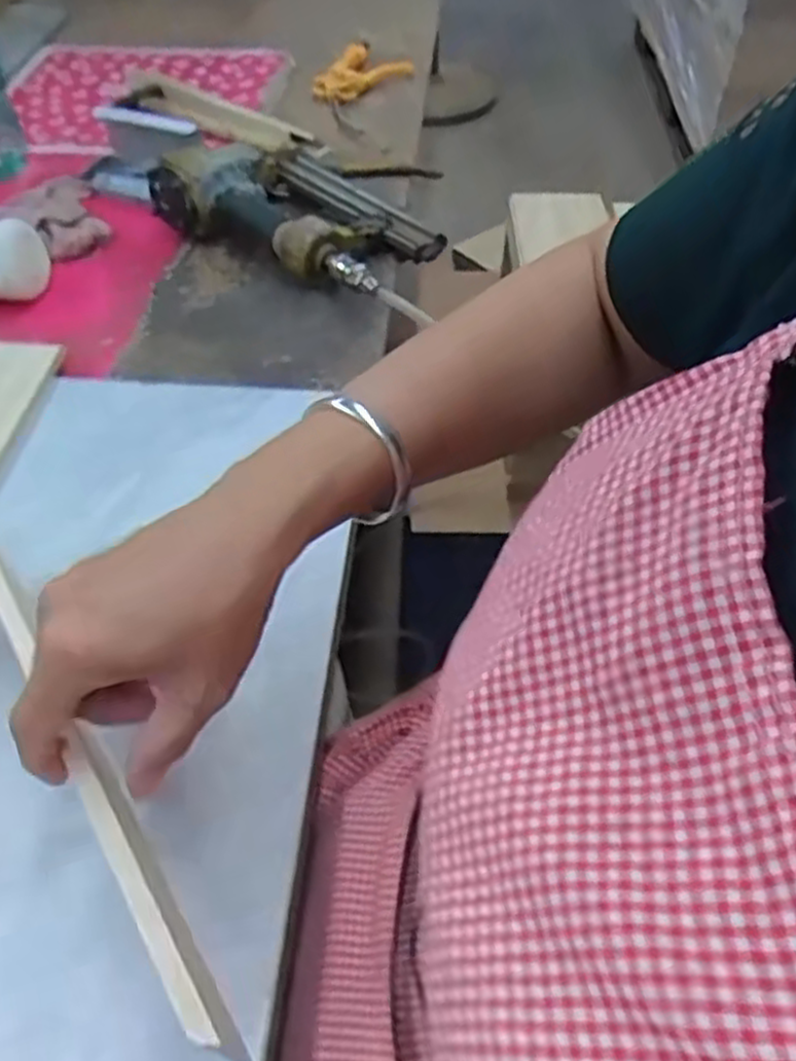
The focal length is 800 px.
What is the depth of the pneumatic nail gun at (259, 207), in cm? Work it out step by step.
Edges: (100, 169), (446, 245)
Physical size: about 31.8 cm
Apparent size = sqrt((446 - 100)^2 + (245 - 169)^2) = 354 px
Distance from the camera = focal length * physical size / apparent size = 800 * 31.8 / 354 = 71.9 cm
